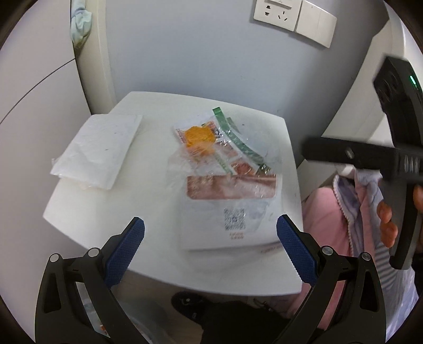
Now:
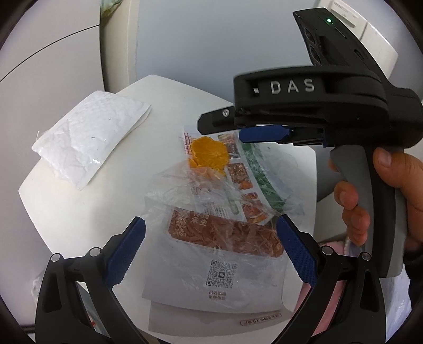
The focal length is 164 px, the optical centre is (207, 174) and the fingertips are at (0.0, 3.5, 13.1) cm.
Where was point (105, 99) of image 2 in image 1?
[104, 120]
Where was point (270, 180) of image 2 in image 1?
[250, 146]
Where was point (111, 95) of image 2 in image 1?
[107, 115]
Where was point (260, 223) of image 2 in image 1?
[250, 175]
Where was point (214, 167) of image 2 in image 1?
[205, 146]
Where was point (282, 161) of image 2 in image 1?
[256, 131]
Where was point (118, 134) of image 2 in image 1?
[126, 141]
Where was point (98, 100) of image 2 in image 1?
[98, 122]
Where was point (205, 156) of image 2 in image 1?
[196, 141]
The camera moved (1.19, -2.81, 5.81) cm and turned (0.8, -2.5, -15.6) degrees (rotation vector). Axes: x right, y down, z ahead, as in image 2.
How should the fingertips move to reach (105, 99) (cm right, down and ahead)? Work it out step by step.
In image 1: (104, 120)
Lens distortion: too large to triangulate
Depth ≈ 20.2 cm
Right of the camera ≈ -16.2 cm
Down from the camera ≈ -11.8 cm
From the fingertips = (right, down, depth) - fingertips = (-16.2, -11.8, 20.2) - (0.0, 3.5, 13.1) = (-16.2, -15.3, 7.1) cm
Would the fingertips close on that exact spot? no
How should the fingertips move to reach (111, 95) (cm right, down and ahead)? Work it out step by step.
In image 1: (107, 115)
Lens distortion: too large to triangulate
Depth ≈ 21.1 cm
Right of the camera ≈ -15.7 cm
Down from the camera ≈ -12.9 cm
From the fingertips = (right, down, depth) - fingertips = (-15.7, -12.9, 21.1) - (0.0, 3.5, 13.1) = (-15.7, -16.4, 8.0) cm
Would the fingertips close on that exact spot? no
